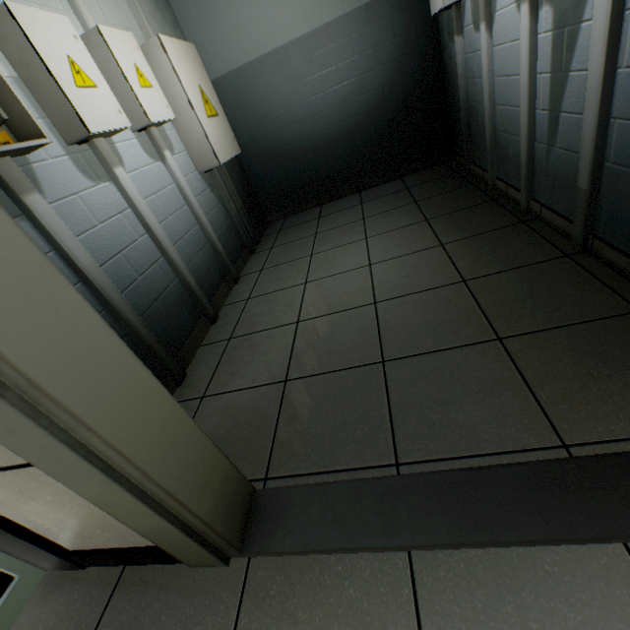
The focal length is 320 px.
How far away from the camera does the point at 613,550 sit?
0.74m

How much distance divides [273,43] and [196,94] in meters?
1.20

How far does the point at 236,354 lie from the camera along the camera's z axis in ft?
6.43

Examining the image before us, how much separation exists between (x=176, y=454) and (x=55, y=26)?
2067 mm

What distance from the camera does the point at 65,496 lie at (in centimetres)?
87

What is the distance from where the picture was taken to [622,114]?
3.93 feet

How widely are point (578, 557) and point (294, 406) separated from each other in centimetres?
102

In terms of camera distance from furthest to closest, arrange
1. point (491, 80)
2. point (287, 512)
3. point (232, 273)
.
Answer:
point (232, 273) → point (491, 80) → point (287, 512)

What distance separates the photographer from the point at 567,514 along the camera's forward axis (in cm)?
80

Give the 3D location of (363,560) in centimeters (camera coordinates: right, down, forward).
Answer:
(14, 70, 89)

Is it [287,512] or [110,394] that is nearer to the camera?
[110,394]

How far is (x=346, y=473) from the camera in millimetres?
1111

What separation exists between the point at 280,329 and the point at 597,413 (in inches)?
60.2

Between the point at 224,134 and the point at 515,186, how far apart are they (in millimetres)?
2499

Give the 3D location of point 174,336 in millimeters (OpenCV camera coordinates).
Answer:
(-897, 135, 2014)

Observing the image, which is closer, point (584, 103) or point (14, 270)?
point (14, 270)

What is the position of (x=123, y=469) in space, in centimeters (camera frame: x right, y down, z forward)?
(-44, 36, 73)

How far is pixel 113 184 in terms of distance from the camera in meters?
1.83

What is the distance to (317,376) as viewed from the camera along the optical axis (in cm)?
155

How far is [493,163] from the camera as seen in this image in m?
2.45

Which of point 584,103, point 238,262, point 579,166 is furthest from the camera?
point 238,262

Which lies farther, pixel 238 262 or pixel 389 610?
pixel 238 262

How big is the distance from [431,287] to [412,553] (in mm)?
1306
